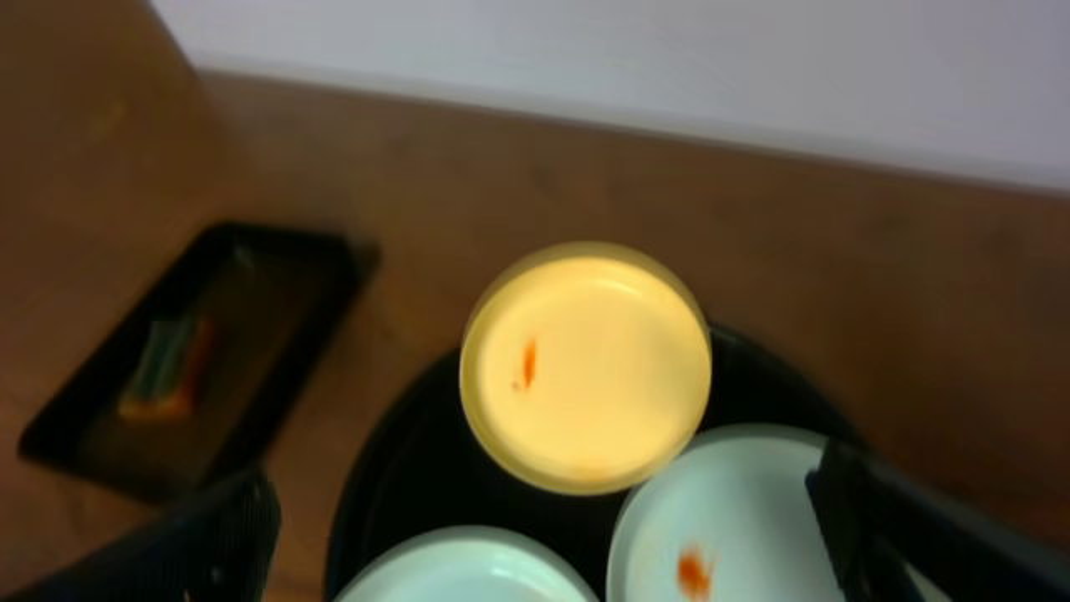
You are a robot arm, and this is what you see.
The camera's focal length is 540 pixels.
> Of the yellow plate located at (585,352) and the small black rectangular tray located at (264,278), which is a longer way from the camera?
the small black rectangular tray
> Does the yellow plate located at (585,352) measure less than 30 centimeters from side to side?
yes
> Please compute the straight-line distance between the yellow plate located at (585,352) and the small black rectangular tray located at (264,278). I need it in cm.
35.1 centimeters
